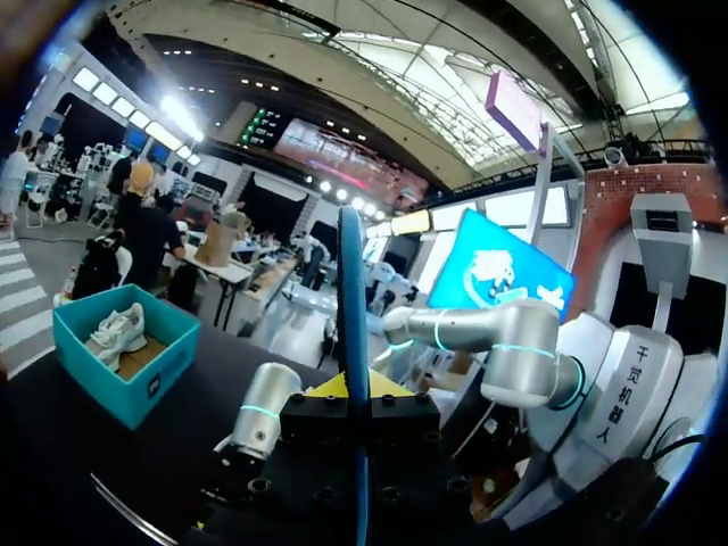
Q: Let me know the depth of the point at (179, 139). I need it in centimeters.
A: 444.2 cm
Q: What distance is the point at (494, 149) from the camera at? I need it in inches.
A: 176.6 in
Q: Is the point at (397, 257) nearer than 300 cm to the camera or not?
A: no
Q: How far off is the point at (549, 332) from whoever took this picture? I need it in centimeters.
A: 28.0 cm
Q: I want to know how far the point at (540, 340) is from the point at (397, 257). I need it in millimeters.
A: 5801 mm
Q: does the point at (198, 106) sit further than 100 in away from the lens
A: yes
